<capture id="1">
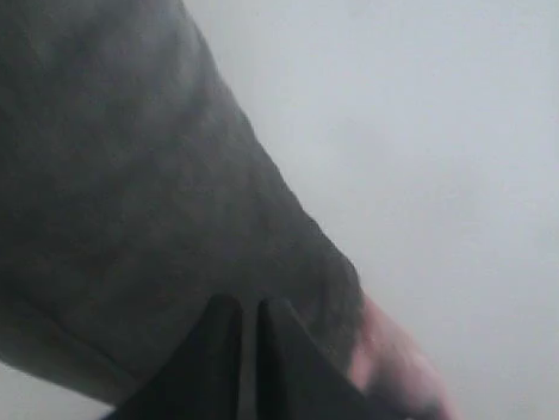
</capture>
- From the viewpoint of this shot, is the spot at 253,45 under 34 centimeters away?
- No.
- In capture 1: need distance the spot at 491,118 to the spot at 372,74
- 11.6 centimeters.
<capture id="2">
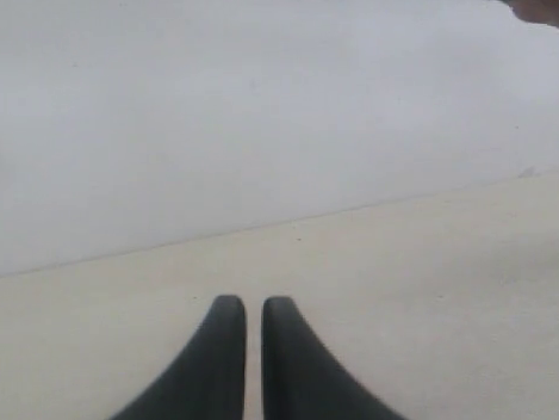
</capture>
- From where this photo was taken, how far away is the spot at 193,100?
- 61.9 centimeters.
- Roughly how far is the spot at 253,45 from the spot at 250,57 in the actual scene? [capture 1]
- 1.1 centimeters.
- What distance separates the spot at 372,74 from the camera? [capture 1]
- 52.7 centimeters.
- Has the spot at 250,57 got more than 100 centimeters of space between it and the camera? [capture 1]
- No.
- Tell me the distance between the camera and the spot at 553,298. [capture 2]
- 51.3 centimeters.
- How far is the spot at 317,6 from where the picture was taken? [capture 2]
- 59.3 centimeters.
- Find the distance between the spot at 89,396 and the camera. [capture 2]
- 48.2 centimeters.
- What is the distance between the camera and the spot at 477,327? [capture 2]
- 49.4 centimeters.
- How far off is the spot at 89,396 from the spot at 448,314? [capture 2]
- 31.0 centimeters.
